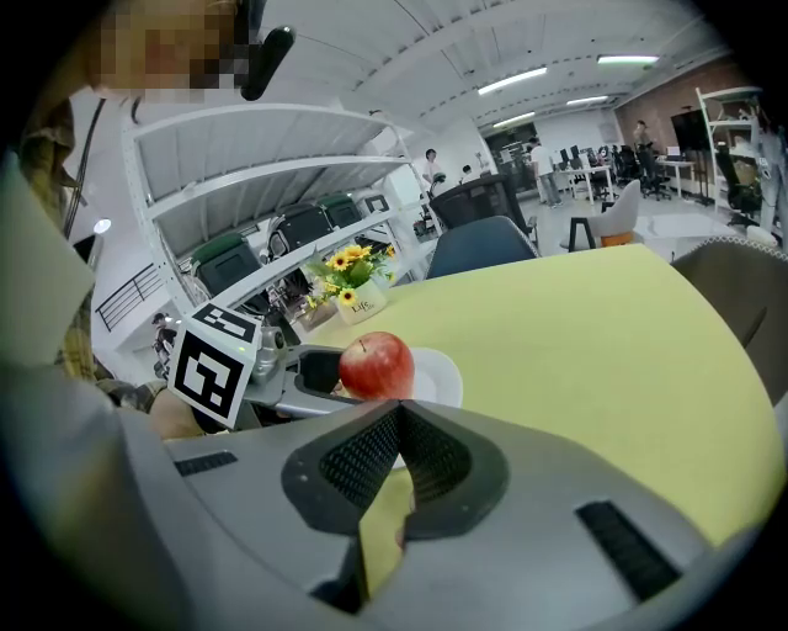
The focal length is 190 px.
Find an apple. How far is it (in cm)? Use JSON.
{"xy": [374, 367], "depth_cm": 16.6}
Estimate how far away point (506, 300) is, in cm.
27.4
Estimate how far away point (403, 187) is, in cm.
467.0
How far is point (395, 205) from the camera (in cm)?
200.5
